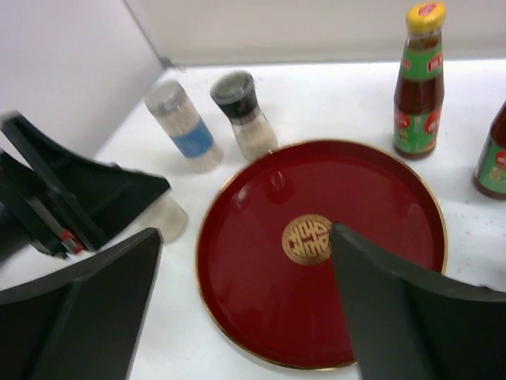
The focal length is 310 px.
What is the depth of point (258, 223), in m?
0.439
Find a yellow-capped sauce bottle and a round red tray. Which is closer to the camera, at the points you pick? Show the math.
Yellow-capped sauce bottle: at (419, 96), depth: about 33.8 cm
Round red tray: at (267, 284), depth: about 38.3 cm
Comparison: 33.8 < 38.3
Closer to the camera: yellow-capped sauce bottle
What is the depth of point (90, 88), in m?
0.713
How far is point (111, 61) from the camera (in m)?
0.746
